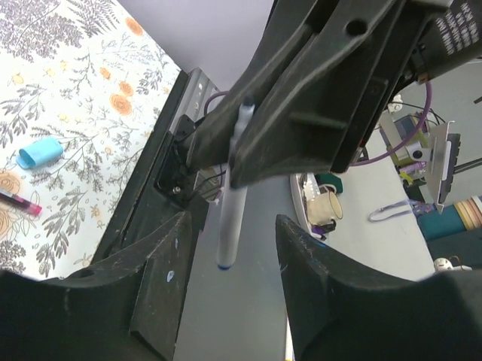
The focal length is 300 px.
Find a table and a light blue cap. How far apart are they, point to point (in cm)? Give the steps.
Table: pixel (76, 90), depth: about 40.8 cm
Light blue cap: pixel (40, 153), depth: about 31.5 cm
Gap across the image: about 9.7 cm
Depth gap = 40.8 - 31.5 = 9.3 cm
Total distance = sqrt(gap across the image^2 + depth gap^2) = sqrt(9.7^2 + 9.3^2) = 13.4 cm
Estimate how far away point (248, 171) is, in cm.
9.6
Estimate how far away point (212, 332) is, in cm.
43.5
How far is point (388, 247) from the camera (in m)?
2.221
